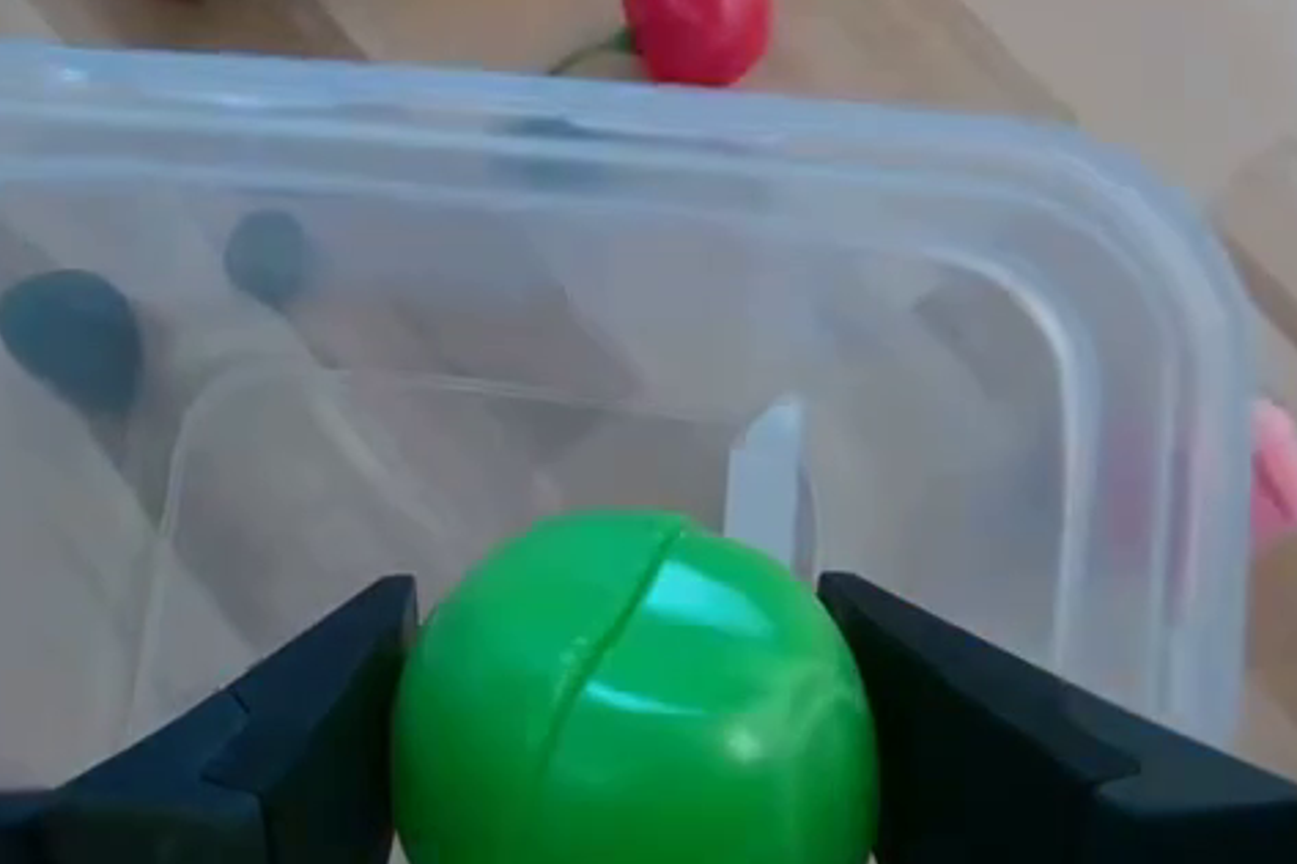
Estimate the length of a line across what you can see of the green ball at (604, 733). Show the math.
True size ≈ 4.4 cm
Edge pixels: (396, 733), (870, 733)
Size in pixels = 870 − 396 = 474 px
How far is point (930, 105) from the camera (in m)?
0.158
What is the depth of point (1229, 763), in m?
0.062
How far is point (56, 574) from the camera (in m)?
0.163
